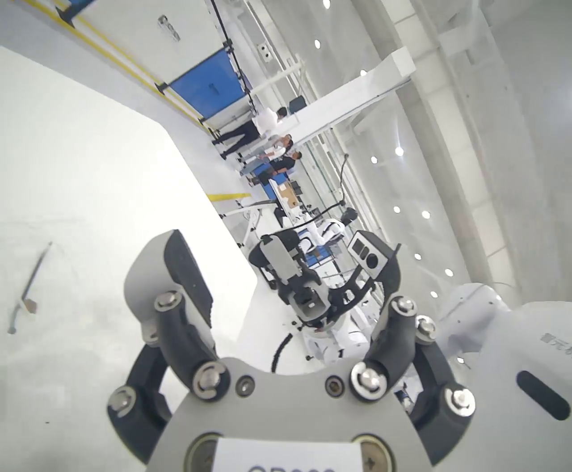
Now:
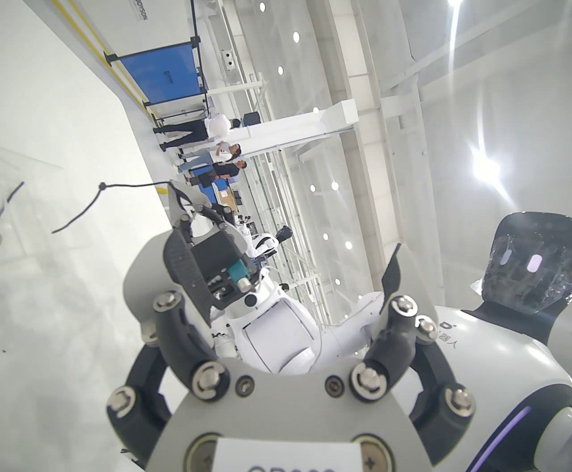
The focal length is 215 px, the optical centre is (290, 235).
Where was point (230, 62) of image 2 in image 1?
[267, 54]
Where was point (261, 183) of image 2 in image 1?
[318, 167]
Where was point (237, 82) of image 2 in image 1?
[278, 72]
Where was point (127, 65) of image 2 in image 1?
[177, 89]
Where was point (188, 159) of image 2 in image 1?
[247, 161]
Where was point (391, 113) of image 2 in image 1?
[455, 49]
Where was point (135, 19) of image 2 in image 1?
[171, 44]
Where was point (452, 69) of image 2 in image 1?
out of view
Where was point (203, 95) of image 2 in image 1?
[248, 96]
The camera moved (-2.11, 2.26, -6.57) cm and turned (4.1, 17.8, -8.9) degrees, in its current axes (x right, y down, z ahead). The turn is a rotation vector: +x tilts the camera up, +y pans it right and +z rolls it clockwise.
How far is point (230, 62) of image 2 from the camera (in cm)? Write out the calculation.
Match in image 1: (267, 54)
Lens distortion: too large to triangulate
Estimated depth ≈ 483.0 cm
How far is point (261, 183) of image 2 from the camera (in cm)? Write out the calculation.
Match in image 1: (318, 167)
Lens distortion: small
Without the rotation = (318, 167) rotated by (-4.1, -17.8, 8.9) degrees = (260, 183)
Disparity in x = 260 − 261 = -1 px, too small to triangulate
Estimated depth ≈ 596.3 cm
